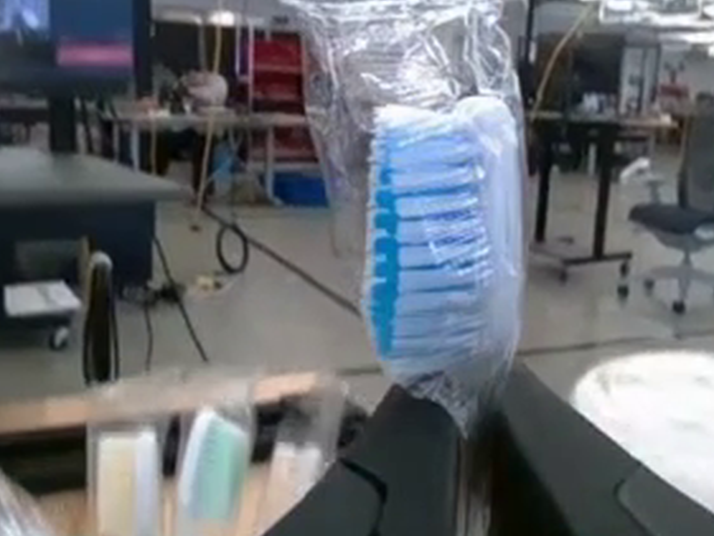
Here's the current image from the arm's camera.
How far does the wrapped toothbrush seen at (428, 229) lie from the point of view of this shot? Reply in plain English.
I'd say 9.1 centimeters.
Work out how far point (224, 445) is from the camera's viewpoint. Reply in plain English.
Close to 22.7 centimeters.
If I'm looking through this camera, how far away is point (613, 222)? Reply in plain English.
I'd estimate 545.2 centimeters.
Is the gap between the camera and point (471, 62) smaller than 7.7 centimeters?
no
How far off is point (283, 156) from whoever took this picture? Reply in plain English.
Estimated at 626.4 centimeters.
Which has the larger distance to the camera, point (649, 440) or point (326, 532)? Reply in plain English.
I think point (649, 440).
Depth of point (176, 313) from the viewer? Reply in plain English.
Approximately 386.2 centimeters.
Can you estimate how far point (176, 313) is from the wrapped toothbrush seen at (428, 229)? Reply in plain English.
Around 386.9 centimeters.
